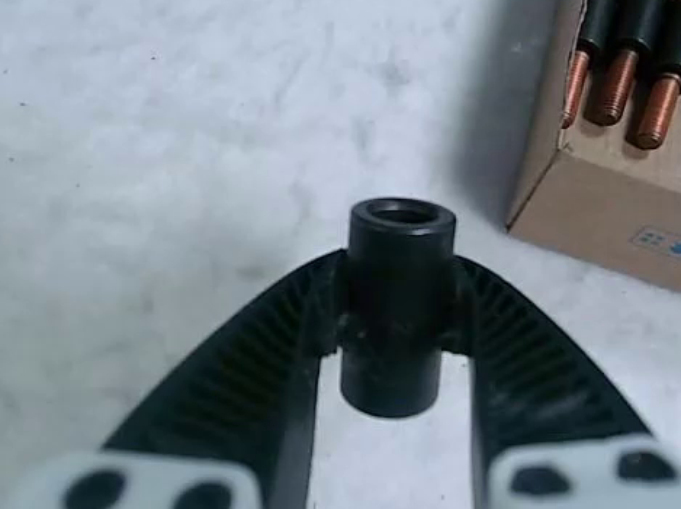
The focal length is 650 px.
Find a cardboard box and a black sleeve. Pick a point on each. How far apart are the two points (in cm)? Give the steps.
Cardboard box: pixel (581, 195), depth ≈ 18.1 cm
Black sleeve: pixel (397, 298), depth ≈ 12.3 cm
Gap in the image plane ≈ 5.1 cm
Depth gap = 18.1 − 12.3 = 5.8 cm
Total distance = √(gap in the image plane² + depth gap²) = √(5.1² + 5.8²) = 7.7 cm
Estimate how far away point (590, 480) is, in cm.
7.5
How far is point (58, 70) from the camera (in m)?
0.22
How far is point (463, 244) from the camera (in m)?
0.21
